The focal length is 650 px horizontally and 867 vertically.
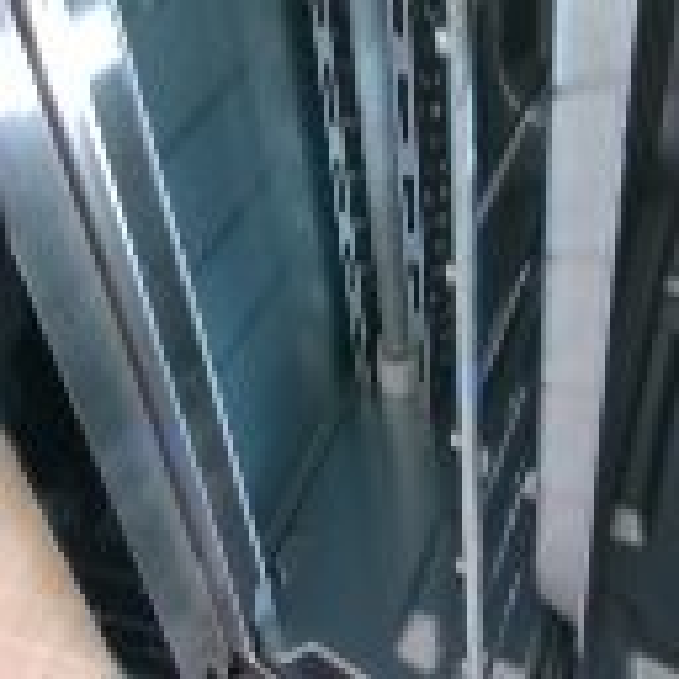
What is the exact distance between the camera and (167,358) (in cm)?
14.6

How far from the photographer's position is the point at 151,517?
0.513ft

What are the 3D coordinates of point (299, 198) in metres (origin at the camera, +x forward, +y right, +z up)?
(0.202, -0.013, 0.032)

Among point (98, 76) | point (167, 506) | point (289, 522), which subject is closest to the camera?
point (98, 76)

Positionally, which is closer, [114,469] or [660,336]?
[114,469]

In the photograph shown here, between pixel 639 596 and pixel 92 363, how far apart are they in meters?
0.155

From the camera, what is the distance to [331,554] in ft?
0.688

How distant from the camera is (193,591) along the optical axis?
0.573 ft

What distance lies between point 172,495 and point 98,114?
0.237ft

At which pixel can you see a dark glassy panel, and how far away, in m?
(241, 267), 0.182 m

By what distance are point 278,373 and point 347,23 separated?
8.1cm

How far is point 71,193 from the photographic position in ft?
0.405

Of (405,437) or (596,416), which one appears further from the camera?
(405,437)

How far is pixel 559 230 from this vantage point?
0.111 meters

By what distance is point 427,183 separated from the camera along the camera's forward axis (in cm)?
19.3

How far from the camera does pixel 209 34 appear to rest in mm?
160

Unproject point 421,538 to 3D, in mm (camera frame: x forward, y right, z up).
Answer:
(208, 26, -48)

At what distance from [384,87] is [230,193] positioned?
0.169 feet
